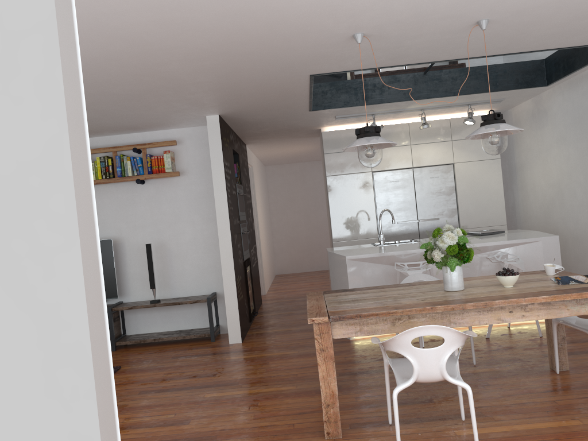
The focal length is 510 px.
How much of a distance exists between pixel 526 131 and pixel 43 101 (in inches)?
263

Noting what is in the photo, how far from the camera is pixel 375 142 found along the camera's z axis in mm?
3250

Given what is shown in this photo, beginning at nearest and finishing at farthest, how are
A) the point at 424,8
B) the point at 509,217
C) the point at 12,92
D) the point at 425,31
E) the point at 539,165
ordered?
the point at 12,92 → the point at 424,8 → the point at 425,31 → the point at 539,165 → the point at 509,217

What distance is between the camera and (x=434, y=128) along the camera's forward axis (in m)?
6.99

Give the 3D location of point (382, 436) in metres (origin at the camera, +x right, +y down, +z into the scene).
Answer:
(0.52, 1.26, 2.99)

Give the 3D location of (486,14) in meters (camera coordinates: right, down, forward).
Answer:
(1.24, -1.33, 3.28)

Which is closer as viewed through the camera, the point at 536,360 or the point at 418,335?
the point at 418,335

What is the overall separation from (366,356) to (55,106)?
157 inches

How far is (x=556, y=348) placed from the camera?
3.68 metres

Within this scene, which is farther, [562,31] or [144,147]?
[144,147]

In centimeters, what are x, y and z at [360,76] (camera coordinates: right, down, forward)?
(74, -161, 568)

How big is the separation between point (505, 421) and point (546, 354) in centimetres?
140

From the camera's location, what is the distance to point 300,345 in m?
5.23

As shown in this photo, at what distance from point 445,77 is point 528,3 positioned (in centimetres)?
263

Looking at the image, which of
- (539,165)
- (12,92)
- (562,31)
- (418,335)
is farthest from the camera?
(539,165)

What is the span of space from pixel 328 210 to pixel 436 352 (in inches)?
184

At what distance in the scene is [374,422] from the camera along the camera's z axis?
3.19m

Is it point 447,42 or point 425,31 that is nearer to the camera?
point 425,31

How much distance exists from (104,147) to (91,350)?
5.47 meters

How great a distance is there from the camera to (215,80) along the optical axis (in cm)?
419

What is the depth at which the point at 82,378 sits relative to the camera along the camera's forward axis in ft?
3.68

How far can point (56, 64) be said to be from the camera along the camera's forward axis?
3.64 ft

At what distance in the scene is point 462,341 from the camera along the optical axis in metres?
2.71
